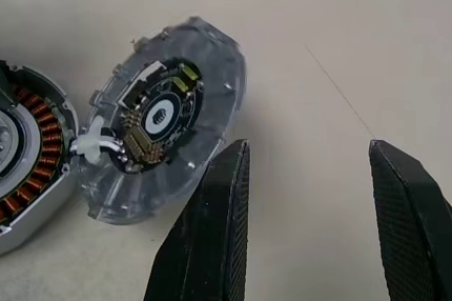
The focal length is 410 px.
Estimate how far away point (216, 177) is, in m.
0.082
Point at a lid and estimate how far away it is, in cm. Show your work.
Location: (165, 109)
Edges: (94, 217), (217, 28)
Span in the image = √((217 − 94)² + (217 − 28)²) = 225 px
Actual span ≈ 8.5 cm
Distance from the camera = focal length × actual span / span in the image = 410 × 8.5 / 225 = 15.5 cm
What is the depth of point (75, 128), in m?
0.194
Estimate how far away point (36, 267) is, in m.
0.172
